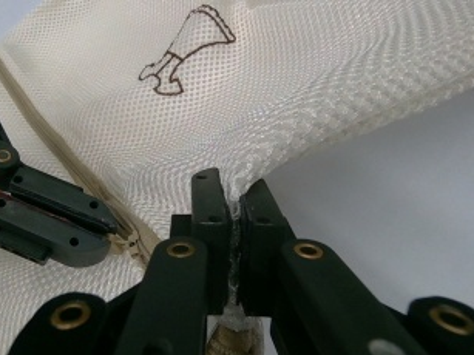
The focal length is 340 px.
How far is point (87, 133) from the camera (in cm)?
24.3
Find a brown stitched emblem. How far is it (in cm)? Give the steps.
Location: (206, 33)
Opposite edges: (158, 80), (220, 18)
Apparent size = √((220 - 158)² + (80 - 18)²) = 88 px
Real size ≈ 6.2 cm
Distance = focal length × real size / apparent size = 340 × 6.2 / 88 = 24.0 cm
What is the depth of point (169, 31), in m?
0.254
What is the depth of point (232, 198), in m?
0.101
